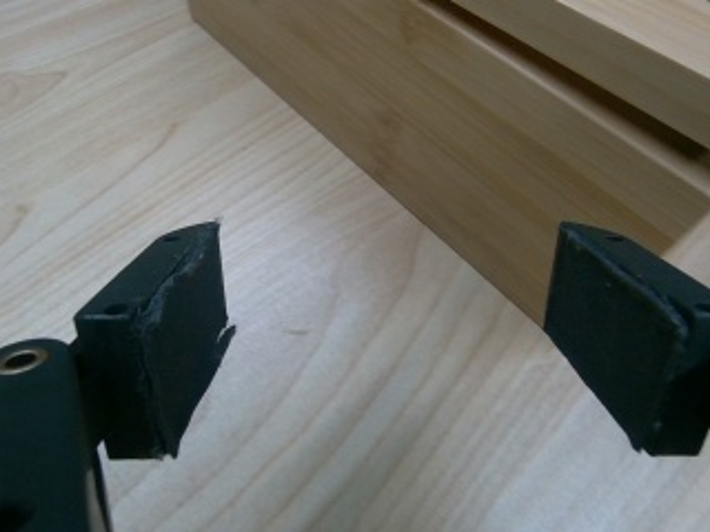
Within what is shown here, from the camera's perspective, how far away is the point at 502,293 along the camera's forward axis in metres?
0.164

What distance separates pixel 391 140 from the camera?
0.541 ft

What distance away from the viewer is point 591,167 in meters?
0.111

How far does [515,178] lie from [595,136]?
2.7 centimetres

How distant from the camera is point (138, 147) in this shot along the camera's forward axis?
0.635 feet

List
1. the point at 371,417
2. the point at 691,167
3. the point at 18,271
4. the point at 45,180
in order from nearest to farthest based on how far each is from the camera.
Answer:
the point at 691,167 → the point at 371,417 → the point at 18,271 → the point at 45,180

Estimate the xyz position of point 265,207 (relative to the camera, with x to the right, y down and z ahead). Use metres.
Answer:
(-0.034, -0.022, 0.180)

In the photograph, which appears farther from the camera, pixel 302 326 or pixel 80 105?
pixel 80 105

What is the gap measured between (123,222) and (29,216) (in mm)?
34

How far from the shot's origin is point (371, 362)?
0.150m

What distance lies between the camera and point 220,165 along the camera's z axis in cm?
19.1

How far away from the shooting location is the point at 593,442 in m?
0.141

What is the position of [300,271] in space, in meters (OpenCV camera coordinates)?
(-0.019, 0.002, 0.167)

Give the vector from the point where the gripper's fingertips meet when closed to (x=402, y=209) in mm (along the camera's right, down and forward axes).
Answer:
(13, -17, 74)

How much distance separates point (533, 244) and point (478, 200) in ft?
0.070

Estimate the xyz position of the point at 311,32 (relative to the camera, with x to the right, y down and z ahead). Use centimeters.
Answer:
(-1.5, -8.1, 16.6)

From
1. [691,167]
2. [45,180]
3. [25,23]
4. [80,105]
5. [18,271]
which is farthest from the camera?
[25,23]

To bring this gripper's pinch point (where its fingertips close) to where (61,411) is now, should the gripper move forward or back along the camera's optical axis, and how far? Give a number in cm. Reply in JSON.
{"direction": "back", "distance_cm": 4.7}

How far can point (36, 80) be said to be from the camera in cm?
21.3

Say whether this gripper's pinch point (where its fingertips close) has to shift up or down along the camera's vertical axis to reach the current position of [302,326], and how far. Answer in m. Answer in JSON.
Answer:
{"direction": "down", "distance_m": 0.024}

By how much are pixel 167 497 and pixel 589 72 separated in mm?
143

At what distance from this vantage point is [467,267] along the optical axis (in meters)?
0.170

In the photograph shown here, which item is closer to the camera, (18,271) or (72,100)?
(18,271)

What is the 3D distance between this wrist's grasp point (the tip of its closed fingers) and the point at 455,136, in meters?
0.052

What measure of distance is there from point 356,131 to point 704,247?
0.454ft
